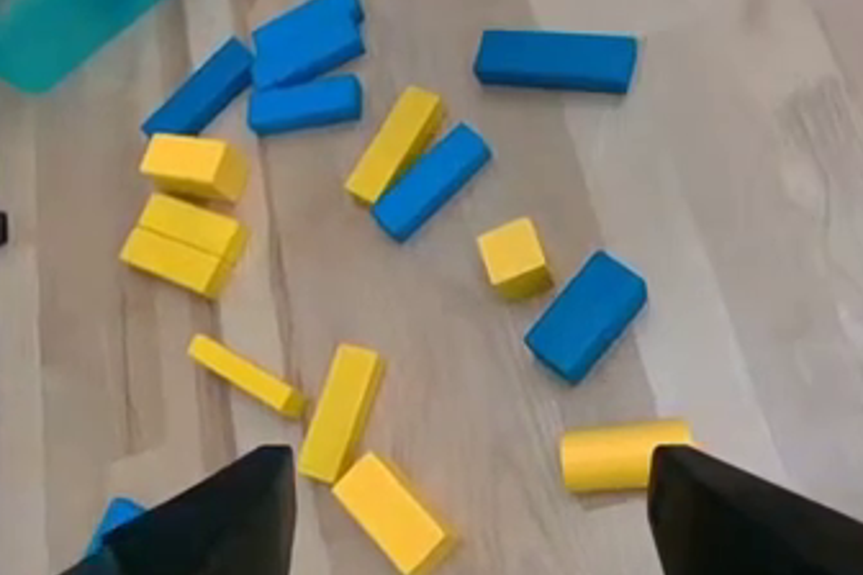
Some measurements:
> How much approach distance remains between the fingertips and the yellow block at (414, 119)? Answer in a sentence.
The gripper's remaining advance to be level with the yellow block at (414, 119) is 0.414 metres.
> fingers to the long blue block at (558, 60) how far
Answer in a sentence.
Measured at the fingertips, my distance to the long blue block at (558, 60) is 0.415 metres.
> What planar nudge makes the fingers point straight at the yellow block at (414, 119)? Answer in a sentence.
In the wrist camera view, aligning the jaws with the yellow block at (414, 119) takes a move of 0.005 metres to the left and 0.001 metres up.
